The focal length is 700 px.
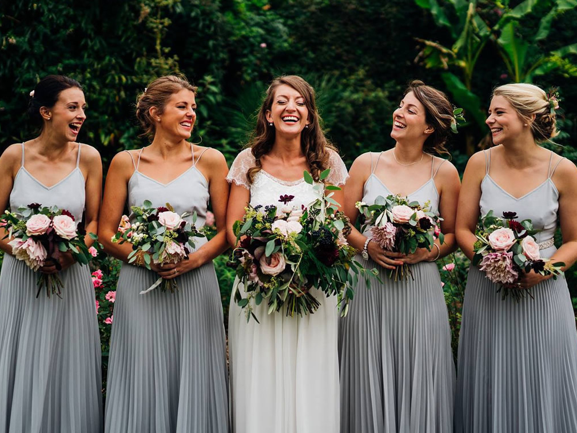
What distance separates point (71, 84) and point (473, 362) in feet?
11.6

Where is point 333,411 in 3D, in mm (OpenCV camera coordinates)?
(311, 1345, 4835)

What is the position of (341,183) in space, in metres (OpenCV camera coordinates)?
(0.39, -0.25, 5.20)

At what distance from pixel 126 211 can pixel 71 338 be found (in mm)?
3212

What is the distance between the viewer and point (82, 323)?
503cm

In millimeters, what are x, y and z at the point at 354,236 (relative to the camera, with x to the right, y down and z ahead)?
(487, 147, 5150)

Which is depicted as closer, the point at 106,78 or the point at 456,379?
the point at 456,379

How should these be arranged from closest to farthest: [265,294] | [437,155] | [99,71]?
[265,294], [437,155], [99,71]

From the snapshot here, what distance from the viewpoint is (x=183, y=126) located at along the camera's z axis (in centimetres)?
505

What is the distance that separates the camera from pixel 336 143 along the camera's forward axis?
38.0 feet

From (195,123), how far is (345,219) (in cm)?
576

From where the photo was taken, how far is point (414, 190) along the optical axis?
511cm

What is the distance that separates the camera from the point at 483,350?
5050 millimetres

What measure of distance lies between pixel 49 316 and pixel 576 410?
12.2 feet

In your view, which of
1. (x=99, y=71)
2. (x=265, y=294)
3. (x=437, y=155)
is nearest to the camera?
(x=265, y=294)

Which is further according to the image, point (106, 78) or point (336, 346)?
point (106, 78)

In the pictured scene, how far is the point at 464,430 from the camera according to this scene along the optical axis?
16.8 feet

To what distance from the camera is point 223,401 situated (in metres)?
4.98

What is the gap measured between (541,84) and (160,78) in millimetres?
8549

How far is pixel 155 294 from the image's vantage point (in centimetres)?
496

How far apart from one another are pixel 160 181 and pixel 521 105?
2596 millimetres

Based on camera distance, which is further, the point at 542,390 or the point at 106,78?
the point at 106,78

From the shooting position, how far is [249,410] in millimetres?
4857
